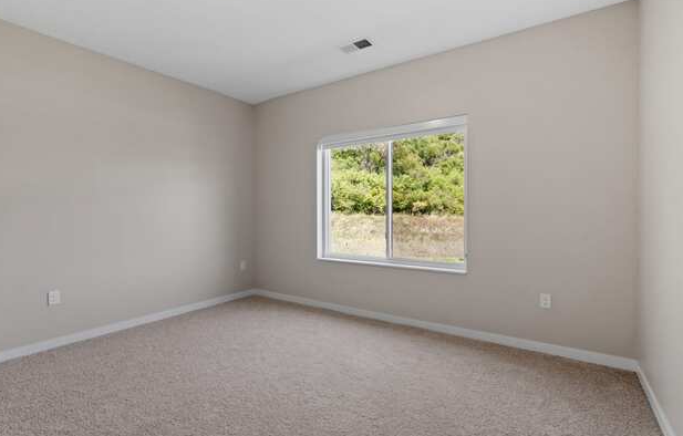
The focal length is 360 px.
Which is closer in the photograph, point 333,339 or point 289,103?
point 333,339

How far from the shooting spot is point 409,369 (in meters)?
2.57

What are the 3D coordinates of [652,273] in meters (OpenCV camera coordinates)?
(1.81, 0.32, 2.08)

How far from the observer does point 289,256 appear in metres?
4.48

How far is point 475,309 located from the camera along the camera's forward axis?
3.11 m

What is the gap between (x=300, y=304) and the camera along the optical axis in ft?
14.2

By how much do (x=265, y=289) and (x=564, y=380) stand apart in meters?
3.42

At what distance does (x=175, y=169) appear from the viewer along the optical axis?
12.9 ft

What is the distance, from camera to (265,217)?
4.72 m

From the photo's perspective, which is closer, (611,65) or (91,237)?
(611,65)

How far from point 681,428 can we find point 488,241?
1.65 metres

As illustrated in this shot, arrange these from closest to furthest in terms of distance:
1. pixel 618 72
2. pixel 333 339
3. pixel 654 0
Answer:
1. pixel 654 0
2. pixel 618 72
3. pixel 333 339

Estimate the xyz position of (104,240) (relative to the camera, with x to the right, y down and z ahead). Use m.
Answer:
(-2.17, 0.21, 3.35)

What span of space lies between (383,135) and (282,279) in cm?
217

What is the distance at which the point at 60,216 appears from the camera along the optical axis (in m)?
3.06

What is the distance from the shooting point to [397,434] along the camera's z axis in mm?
1825

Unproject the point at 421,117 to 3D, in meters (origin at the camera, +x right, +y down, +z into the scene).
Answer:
(0.76, -0.95, 3.40)

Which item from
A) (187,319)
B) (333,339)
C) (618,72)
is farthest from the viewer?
(187,319)

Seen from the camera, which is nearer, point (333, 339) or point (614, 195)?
point (614, 195)

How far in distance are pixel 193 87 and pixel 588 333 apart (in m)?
4.43

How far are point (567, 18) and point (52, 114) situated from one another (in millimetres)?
4145

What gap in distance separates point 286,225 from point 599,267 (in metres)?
3.20

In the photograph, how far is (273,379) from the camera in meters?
2.44
